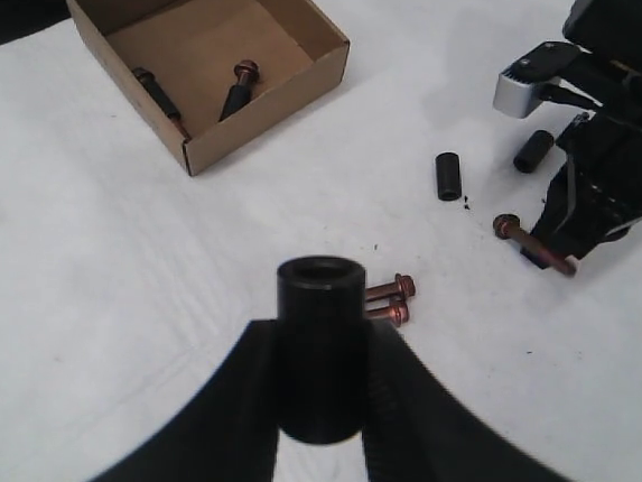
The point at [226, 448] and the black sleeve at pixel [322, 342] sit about three centimetres from each other.
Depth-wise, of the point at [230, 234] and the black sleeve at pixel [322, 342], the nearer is the black sleeve at pixel [322, 342].
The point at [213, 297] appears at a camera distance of thirty-seven centimetres.
